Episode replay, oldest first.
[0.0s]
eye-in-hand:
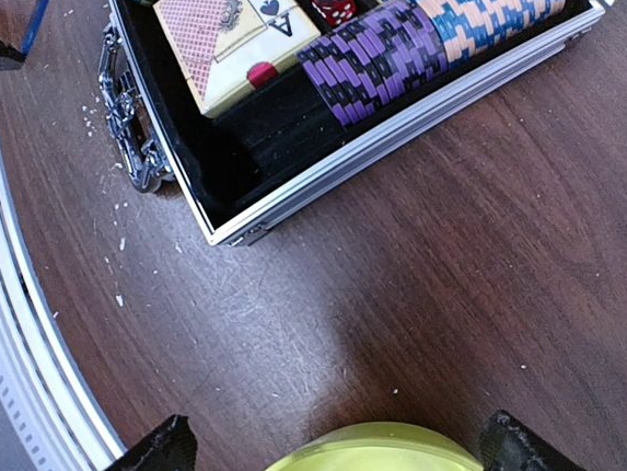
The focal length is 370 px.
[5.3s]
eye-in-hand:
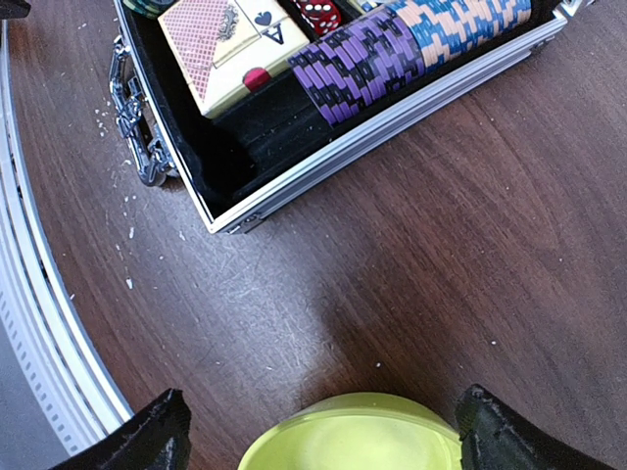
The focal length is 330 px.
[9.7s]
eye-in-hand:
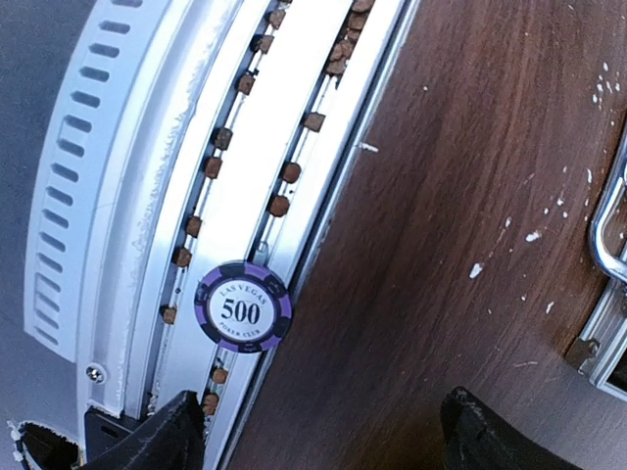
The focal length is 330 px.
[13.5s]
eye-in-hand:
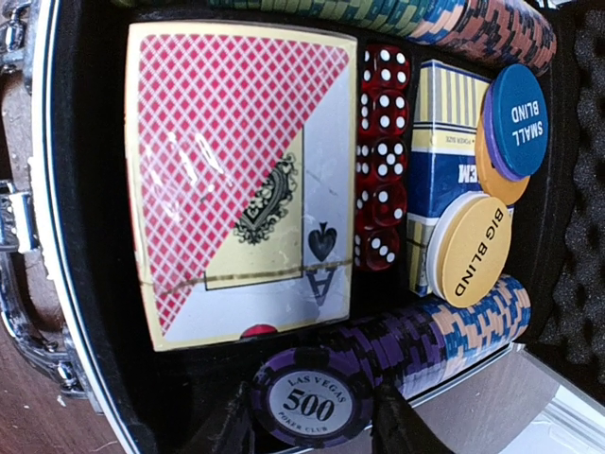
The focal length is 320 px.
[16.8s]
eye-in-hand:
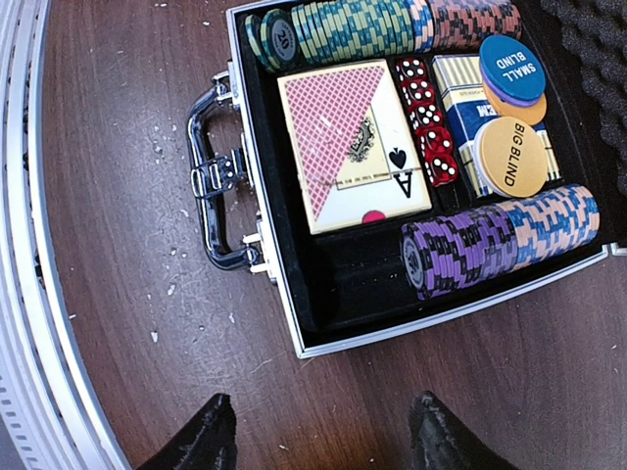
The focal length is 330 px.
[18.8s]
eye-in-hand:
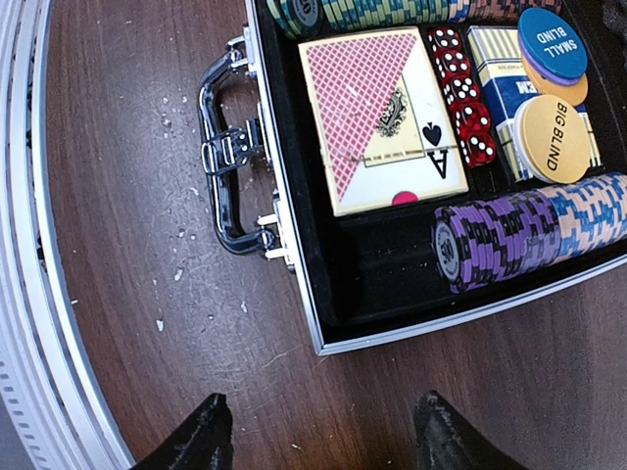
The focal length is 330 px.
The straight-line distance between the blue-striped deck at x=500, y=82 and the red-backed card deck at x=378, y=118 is three inches.
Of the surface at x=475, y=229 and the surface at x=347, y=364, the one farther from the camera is the surface at x=347, y=364.
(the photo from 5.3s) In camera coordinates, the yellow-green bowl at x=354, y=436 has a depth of six inches.
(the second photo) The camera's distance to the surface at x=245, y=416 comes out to seven inches.
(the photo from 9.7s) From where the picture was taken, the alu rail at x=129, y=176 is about five inches away.
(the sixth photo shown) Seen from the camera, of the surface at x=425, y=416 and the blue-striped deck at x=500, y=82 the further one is the blue-striped deck at x=500, y=82.
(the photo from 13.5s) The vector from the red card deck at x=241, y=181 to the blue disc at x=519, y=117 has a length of four inches.
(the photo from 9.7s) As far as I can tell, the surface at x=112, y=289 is five inches from the camera.
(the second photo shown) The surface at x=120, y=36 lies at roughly seven inches from the camera.
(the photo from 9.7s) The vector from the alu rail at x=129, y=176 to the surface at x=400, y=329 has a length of five inches.
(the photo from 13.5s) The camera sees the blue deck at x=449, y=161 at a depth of four inches.
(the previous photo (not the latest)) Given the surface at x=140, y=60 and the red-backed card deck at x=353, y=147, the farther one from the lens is the surface at x=140, y=60.
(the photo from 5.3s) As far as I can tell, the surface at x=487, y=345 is six inches from the camera.
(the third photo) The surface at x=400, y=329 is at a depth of five inches.
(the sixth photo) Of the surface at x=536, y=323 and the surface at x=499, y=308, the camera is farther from the surface at x=536, y=323.
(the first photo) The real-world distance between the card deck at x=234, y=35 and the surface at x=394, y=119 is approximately three inches.
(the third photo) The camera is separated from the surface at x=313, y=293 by five inches.
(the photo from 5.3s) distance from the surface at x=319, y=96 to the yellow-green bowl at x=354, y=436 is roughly seven inches
